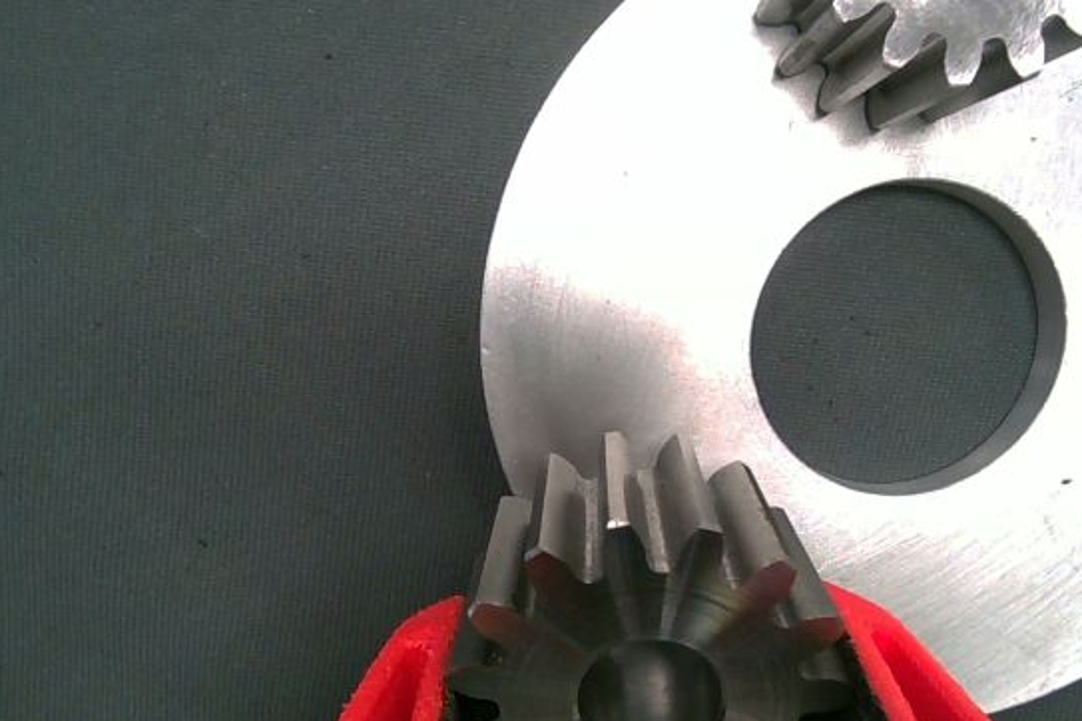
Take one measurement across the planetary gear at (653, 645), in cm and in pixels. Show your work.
True span ~ 3.8 cm
Opposite edges: (473, 602), (843, 692)
Span in the image = sqrt((843 - 473)**2 + (692 - 602)**2) = 381 px
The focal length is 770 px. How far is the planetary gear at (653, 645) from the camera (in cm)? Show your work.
Depth = focal length * true span / span in the image = 770 * 3.8 / 381 = 7.7 cm
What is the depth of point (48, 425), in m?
0.135
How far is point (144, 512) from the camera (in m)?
0.137
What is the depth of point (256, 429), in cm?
13.4
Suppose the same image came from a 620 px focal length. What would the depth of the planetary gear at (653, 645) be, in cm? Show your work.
Depth = focal length * true span / span in the image = 620 * 3.8 / 381 = 6.2 cm
